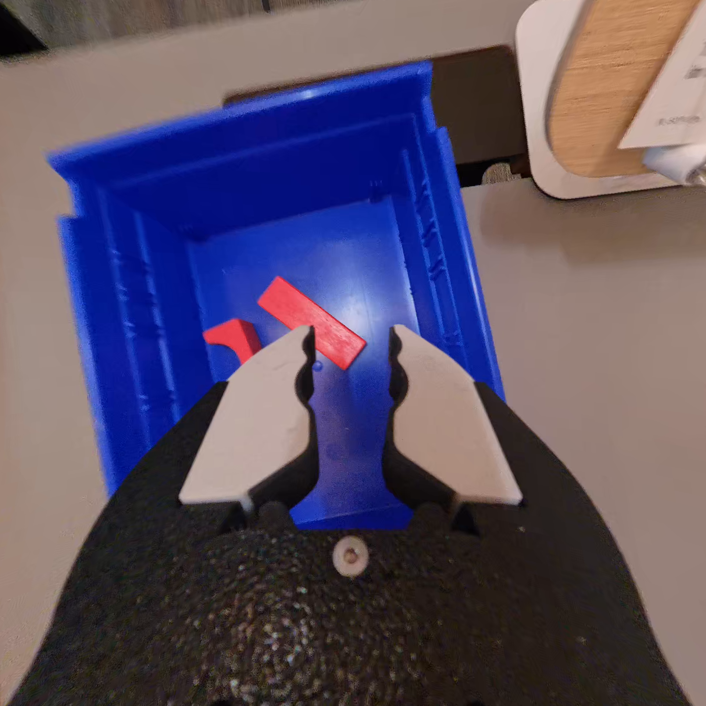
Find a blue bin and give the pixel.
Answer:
[125,304]

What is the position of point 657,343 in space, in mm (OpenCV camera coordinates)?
(252, -8, 245)

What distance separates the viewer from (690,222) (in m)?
0.244

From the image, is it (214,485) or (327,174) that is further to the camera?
(327,174)

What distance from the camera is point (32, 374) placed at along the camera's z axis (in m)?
0.268

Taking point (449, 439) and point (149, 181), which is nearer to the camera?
point (449, 439)

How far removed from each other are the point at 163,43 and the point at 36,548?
1.535 feet

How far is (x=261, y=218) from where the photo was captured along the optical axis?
25.0cm

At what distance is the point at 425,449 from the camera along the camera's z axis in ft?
0.235

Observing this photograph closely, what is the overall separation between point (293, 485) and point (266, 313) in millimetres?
209

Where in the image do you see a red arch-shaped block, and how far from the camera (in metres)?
(234, 338), 0.228 metres

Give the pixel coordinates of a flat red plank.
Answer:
[309, 320]

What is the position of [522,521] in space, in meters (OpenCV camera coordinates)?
(0.033, 0.033, 0.057)

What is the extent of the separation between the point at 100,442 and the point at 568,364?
0.331m

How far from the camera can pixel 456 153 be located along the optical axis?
9.99 inches

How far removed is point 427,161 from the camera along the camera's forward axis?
17.1 cm

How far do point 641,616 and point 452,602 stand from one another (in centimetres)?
3.0

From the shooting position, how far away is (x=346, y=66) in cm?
25.9

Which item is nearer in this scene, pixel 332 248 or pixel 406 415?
pixel 406 415

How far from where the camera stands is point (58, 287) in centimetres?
26.8
